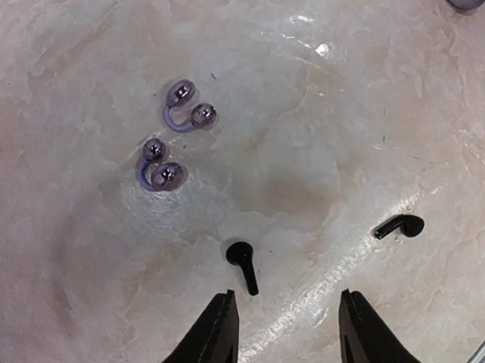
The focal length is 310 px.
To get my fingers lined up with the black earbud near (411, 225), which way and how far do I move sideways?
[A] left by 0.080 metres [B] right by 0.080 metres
B
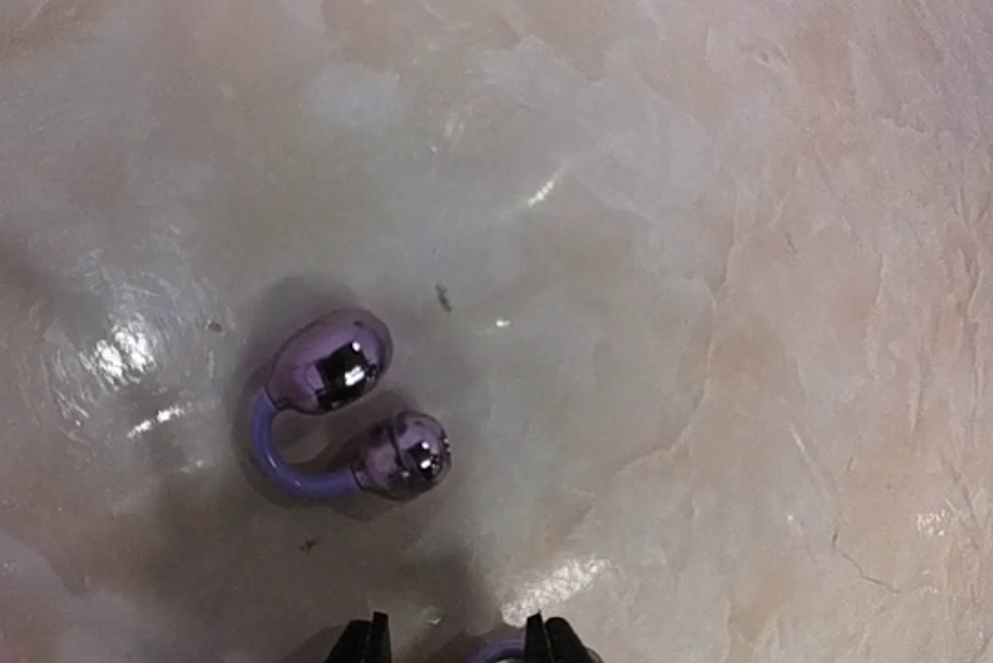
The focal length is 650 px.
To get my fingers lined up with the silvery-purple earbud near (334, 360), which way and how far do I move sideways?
left by 0.016 metres
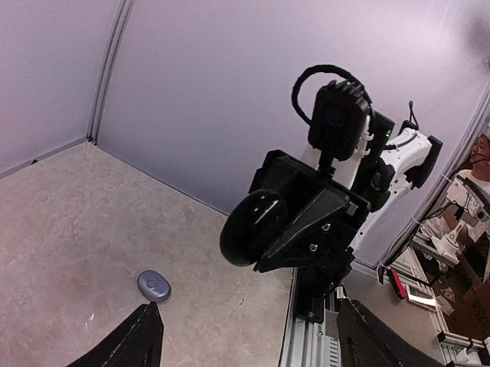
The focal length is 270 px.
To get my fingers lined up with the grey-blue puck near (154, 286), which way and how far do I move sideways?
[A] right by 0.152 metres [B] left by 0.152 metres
B
